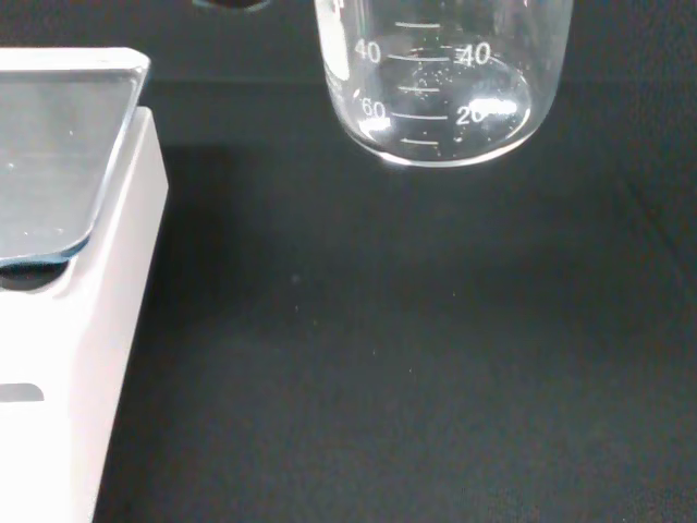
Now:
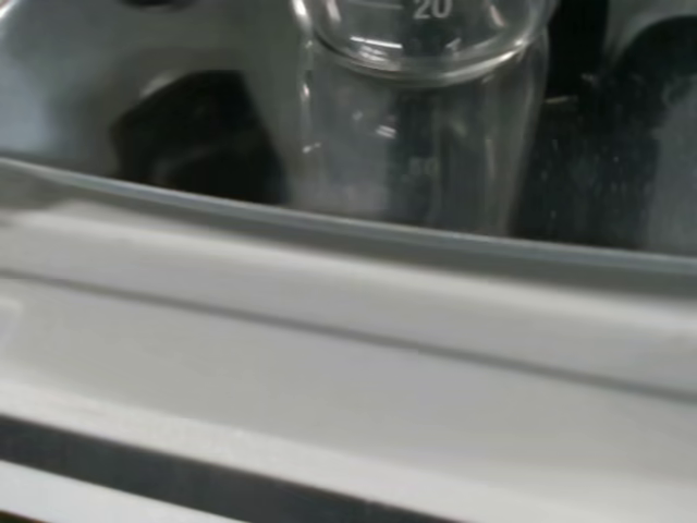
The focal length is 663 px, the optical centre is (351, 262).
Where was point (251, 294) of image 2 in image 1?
out of view
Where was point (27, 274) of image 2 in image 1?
out of view
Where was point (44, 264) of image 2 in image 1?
out of view
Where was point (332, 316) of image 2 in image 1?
out of view
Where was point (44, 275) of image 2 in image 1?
out of view
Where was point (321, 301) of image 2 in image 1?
out of view
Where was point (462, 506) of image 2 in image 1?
out of view
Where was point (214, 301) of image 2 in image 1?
out of view
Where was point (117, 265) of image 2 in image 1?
out of view
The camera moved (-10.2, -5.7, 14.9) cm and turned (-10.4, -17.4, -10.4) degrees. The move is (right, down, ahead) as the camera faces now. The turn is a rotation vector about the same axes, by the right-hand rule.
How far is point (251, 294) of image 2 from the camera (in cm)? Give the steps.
In image 1: out of view, so can't triangulate
Depth by eye ≈ 10.5 cm
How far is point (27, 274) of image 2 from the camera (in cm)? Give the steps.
In image 1: out of view, so can't triangulate
Depth by eye ≈ 11.0 cm
